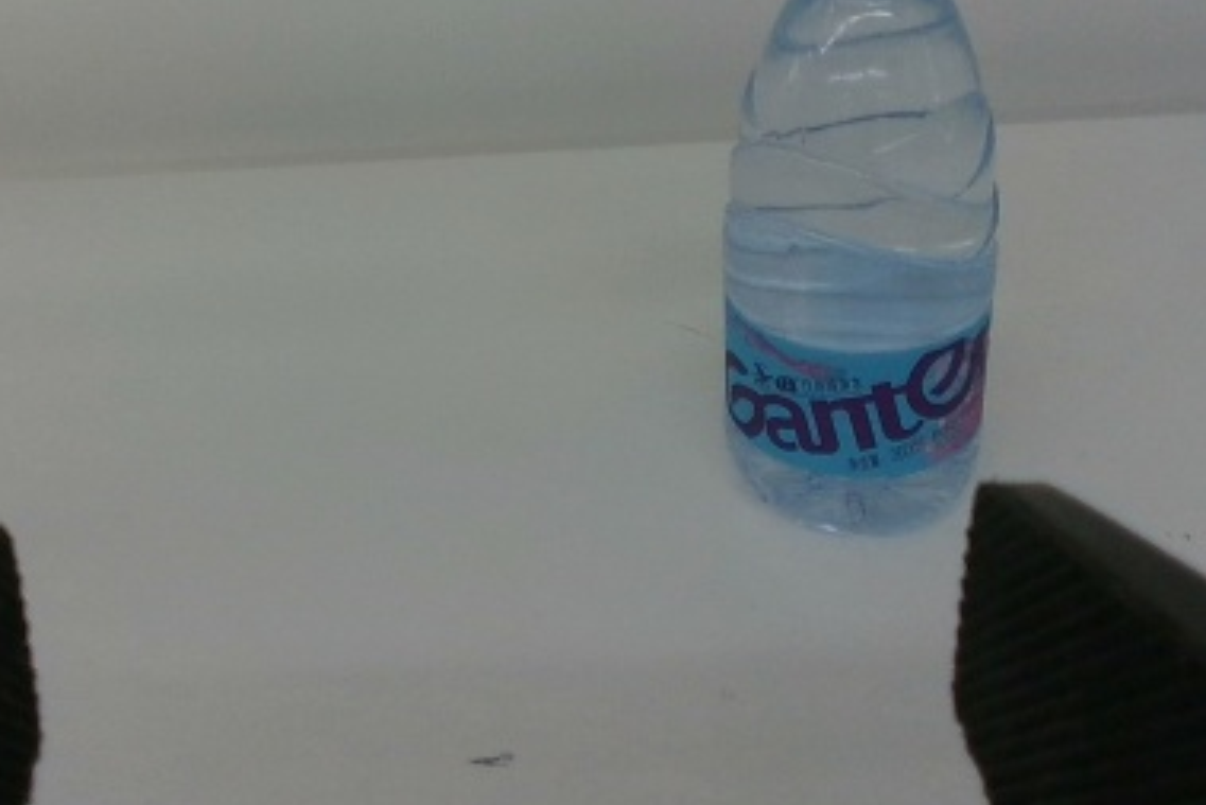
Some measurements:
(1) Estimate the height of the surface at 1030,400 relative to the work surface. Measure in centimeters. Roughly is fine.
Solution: approx. 0 centimetres
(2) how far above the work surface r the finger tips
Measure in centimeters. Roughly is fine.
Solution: approx. 17 centimetres
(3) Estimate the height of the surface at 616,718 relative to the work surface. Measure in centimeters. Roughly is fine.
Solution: approx. 0 centimetres
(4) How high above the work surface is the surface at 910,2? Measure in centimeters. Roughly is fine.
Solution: approx. 15 centimetres
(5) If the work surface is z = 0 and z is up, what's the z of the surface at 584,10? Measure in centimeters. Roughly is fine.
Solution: approx. 4 centimetres
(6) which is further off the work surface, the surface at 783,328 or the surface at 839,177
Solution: the surface at 839,177
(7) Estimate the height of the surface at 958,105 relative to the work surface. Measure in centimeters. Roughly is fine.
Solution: approx. 12 centimetres
